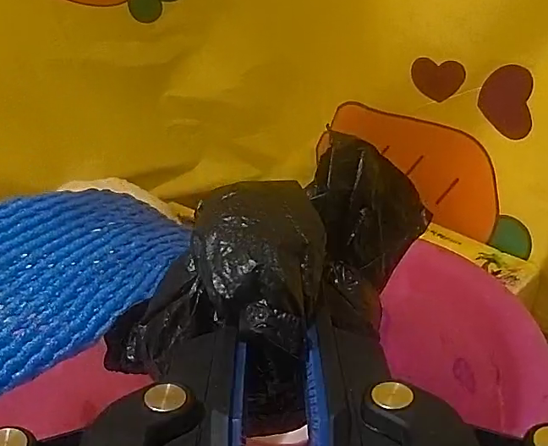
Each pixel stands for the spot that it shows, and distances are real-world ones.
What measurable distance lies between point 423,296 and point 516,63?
155 millimetres

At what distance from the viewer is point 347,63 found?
1.265 ft

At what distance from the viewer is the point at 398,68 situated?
331 millimetres

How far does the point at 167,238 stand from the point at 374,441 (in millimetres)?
157

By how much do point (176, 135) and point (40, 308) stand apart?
0.379 meters

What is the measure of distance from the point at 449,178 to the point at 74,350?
301 mm

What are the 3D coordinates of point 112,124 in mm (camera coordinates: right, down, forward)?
(-158, -94, 487)

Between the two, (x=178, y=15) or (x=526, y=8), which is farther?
(x=178, y=15)

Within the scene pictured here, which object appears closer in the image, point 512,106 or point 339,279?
point 339,279

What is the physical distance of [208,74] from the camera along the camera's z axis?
489mm

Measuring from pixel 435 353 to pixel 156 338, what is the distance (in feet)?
0.594

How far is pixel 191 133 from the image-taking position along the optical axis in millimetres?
524

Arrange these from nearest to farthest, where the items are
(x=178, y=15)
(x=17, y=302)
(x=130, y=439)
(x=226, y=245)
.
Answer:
(x=130, y=439) → (x=226, y=245) → (x=17, y=302) → (x=178, y=15)

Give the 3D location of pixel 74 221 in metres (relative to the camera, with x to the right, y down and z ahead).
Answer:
(-0.079, 0.000, 0.196)

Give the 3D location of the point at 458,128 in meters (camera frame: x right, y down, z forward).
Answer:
(0.129, -0.064, 0.343)

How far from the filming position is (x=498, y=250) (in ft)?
1.161

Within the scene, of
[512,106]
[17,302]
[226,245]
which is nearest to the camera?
[226,245]

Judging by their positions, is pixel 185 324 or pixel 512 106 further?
pixel 512 106

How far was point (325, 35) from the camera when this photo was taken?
0.411 meters

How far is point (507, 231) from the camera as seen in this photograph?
34.7cm

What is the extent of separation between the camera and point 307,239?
11.1 cm

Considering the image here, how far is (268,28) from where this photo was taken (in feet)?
1.517
